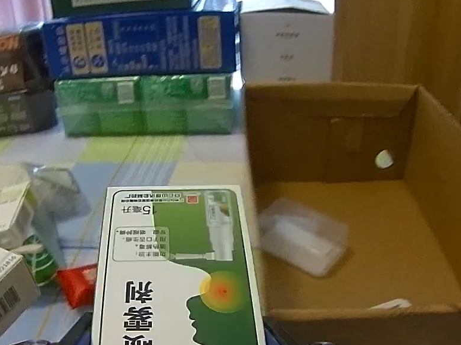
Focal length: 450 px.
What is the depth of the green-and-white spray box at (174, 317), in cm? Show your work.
True size: about 4.6 cm
Edges: (93, 315), (262, 320)
Size in the image = sqrt((262 - 93)^2 + (320 - 315)^2) = 169 px
Distance = focal length * true size / size in the image = 450 * 4.6 / 169 = 12.2 cm
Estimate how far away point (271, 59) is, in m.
0.567
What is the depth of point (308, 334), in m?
0.200
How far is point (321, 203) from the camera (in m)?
0.478
